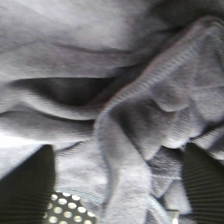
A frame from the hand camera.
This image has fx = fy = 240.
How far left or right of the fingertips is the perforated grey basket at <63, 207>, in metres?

left: 0.049

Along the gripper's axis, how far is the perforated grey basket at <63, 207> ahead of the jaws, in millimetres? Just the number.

71

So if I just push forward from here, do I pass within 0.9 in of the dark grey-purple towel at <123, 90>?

No

